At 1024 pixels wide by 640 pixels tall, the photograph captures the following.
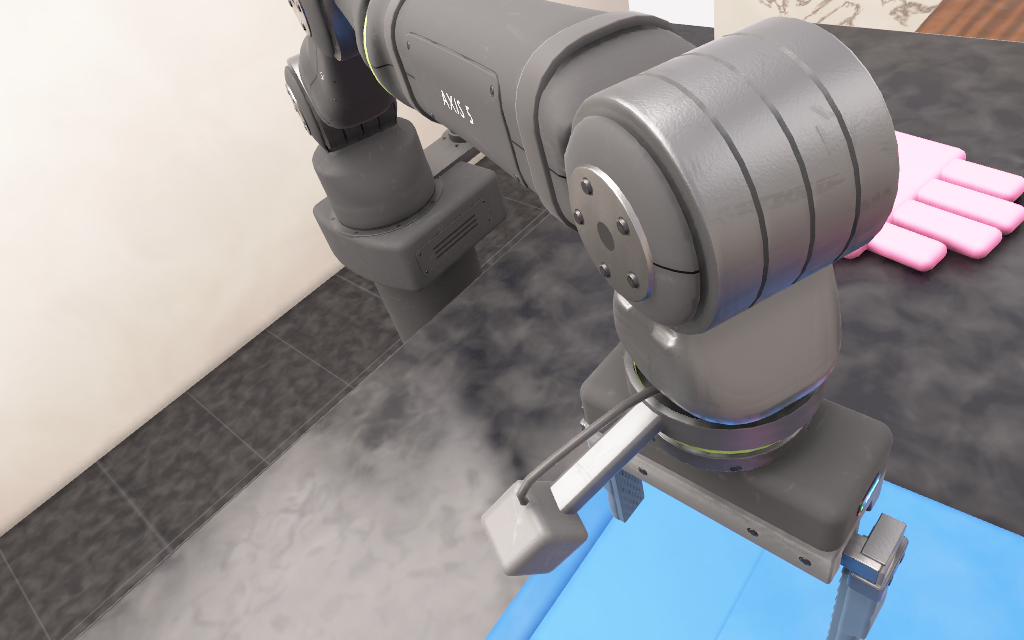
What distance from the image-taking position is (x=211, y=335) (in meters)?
2.11

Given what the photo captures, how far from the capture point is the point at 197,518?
5.764 ft

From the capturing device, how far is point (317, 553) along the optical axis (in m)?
0.61

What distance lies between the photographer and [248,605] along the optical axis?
593 mm

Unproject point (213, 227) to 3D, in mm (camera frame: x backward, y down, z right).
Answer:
(-2000, -267, -861)

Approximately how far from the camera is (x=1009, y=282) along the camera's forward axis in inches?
26.04

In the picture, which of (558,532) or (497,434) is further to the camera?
(497,434)

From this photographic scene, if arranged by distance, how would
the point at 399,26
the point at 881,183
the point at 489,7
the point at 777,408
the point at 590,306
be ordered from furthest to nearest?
the point at 590,306 → the point at 399,26 → the point at 489,7 → the point at 777,408 → the point at 881,183

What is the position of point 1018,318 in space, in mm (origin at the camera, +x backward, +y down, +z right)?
(-630, -1, 460)

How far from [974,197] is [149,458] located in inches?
78.78

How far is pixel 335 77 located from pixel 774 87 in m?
0.57

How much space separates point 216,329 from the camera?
6.954 ft

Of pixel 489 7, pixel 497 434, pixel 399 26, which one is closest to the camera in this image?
pixel 489 7

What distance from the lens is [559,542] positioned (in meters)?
0.22

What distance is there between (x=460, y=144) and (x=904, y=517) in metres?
0.79

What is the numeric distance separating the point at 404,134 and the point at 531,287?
298mm

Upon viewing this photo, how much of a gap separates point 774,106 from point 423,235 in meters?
0.80

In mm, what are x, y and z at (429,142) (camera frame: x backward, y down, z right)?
(-2491, -637, -296)

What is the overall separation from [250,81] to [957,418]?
74.78 inches

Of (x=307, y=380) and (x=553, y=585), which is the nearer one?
(x=553, y=585)

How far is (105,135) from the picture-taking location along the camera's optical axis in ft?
5.62

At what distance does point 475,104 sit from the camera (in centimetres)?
28.0
